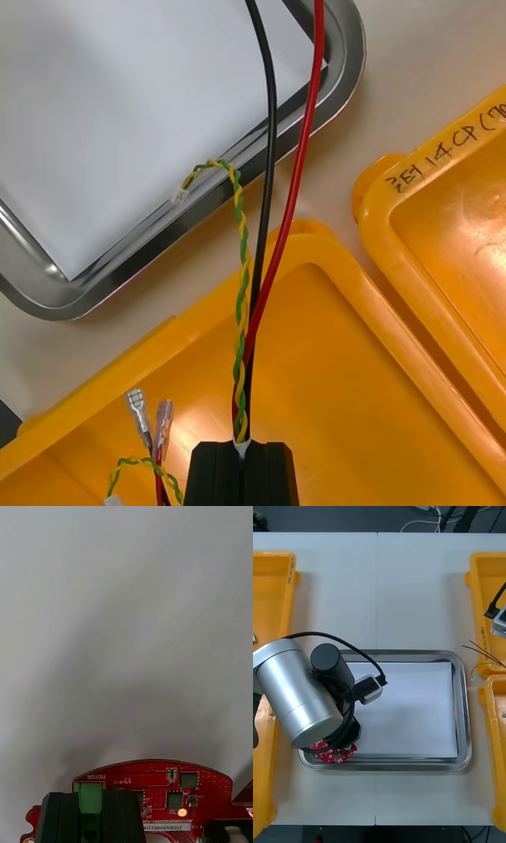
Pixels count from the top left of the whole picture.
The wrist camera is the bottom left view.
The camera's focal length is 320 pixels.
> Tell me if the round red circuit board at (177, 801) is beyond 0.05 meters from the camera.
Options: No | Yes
Yes
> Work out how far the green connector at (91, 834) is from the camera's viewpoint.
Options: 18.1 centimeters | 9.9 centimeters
9.9 centimeters
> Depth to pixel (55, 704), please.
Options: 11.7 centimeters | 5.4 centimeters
11.7 centimeters
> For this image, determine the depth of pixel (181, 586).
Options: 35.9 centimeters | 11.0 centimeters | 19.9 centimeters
11.0 centimeters
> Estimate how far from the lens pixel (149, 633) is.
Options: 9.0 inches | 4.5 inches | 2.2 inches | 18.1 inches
4.5 inches
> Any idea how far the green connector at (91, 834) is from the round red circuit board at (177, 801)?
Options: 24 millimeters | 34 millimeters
34 millimeters
